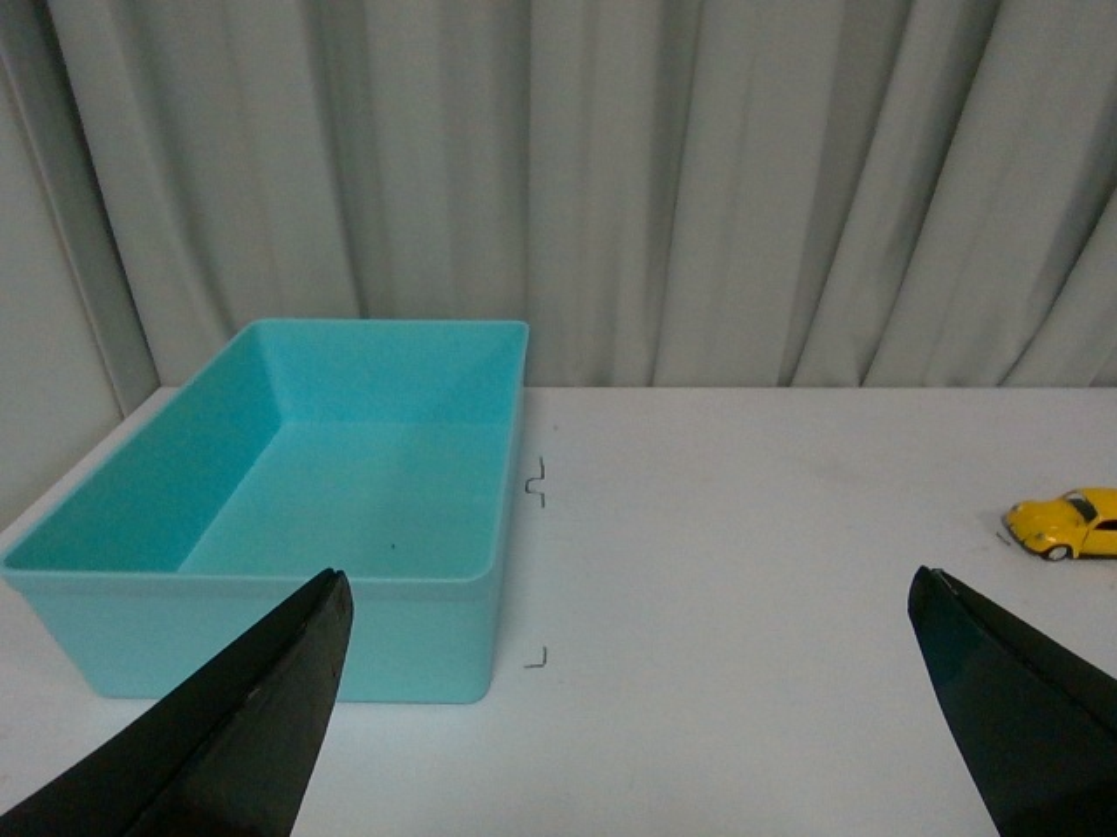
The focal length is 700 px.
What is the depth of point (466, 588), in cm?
31.7
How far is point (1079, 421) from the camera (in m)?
0.667
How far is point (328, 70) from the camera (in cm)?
52.5
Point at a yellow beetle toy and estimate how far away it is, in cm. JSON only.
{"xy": [1069, 520], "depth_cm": 46.6}
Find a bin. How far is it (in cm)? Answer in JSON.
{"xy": [438, 630], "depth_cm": 33.7}
